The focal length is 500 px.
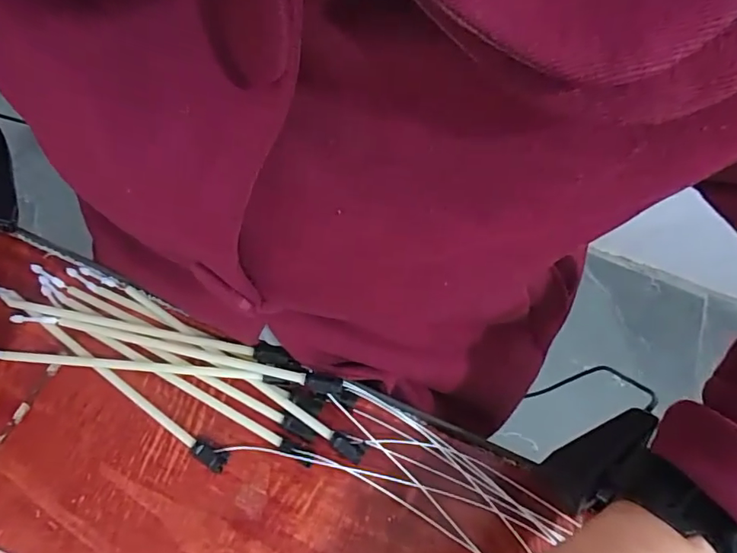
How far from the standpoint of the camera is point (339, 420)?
0.325 metres

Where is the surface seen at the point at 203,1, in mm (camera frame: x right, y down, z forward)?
(-57, -95, 168)

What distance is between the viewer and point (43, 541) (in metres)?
0.278

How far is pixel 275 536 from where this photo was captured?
11.63 inches

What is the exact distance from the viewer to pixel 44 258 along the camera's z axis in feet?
1.167

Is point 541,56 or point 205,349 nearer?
point 541,56

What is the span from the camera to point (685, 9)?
0.121 metres

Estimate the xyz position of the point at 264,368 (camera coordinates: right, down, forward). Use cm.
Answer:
(-6.8, 6.0, 31.9)

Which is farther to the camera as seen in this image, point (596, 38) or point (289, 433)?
point (289, 433)

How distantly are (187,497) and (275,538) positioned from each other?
5.9cm

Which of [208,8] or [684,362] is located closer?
[208,8]

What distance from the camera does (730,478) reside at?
8.92 inches

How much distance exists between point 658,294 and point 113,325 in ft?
3.832

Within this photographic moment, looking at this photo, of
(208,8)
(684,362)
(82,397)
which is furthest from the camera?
(684,362)

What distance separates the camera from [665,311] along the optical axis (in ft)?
3.791

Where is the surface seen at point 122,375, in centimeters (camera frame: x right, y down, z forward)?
(-16.6, 6.7, 32.3)

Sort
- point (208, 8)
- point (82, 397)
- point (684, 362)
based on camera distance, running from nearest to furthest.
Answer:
1. point (208, 8)
2. point (82, 397)
3. point (684, 362)

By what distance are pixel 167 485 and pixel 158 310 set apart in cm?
11.7

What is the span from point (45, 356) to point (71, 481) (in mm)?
86

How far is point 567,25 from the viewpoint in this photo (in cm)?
12.6

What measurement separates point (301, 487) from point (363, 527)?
4.5cm

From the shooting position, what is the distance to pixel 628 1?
0.406 feet

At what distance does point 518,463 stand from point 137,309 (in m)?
0.280
